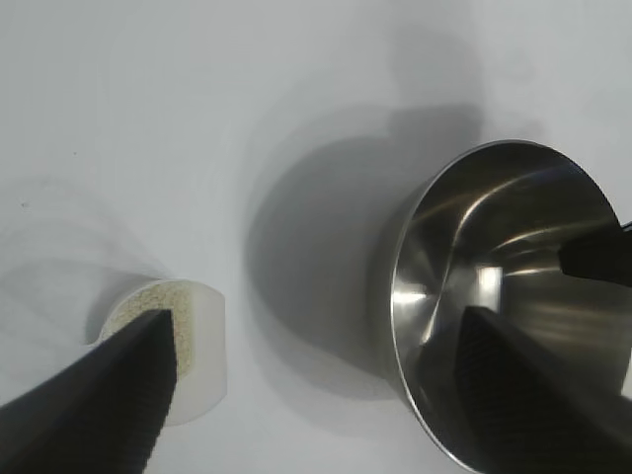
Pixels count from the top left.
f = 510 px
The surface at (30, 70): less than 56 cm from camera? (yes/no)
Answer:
yes
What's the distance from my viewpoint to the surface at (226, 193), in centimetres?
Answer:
36 cm
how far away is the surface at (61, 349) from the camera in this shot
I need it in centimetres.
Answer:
31 cm
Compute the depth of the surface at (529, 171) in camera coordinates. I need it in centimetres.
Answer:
36 cm
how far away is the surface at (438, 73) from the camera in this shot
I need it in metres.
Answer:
0.45 m
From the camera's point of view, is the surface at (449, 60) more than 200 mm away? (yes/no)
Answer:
yes
